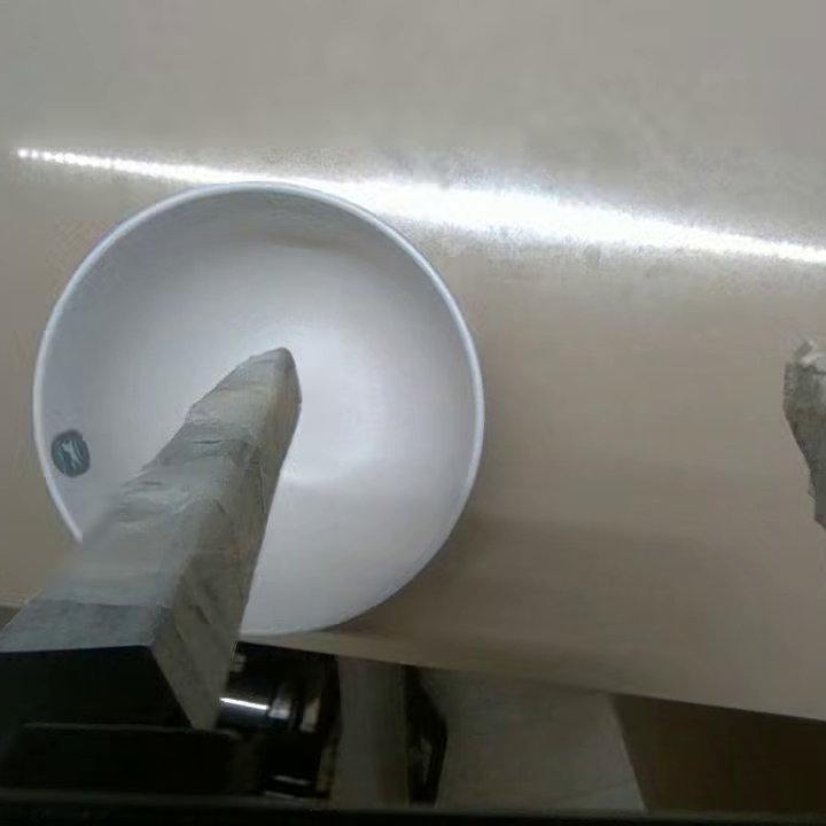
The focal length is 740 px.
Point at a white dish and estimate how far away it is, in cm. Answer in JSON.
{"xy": [254, 267], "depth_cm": 21.8}
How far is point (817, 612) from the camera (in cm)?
25.1
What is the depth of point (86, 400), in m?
0.200
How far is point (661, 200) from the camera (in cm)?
24.4
